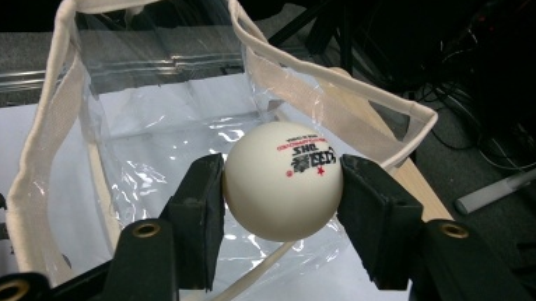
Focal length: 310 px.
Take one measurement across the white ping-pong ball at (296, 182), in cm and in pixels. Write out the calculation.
Real size ≈ 3.4 cm
Edge pixels: (224, 182), (342, 182)
Size in the image = 342 - 224 = 118 px
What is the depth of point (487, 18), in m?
1.431
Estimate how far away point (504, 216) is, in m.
1.292
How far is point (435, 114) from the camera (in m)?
0.194
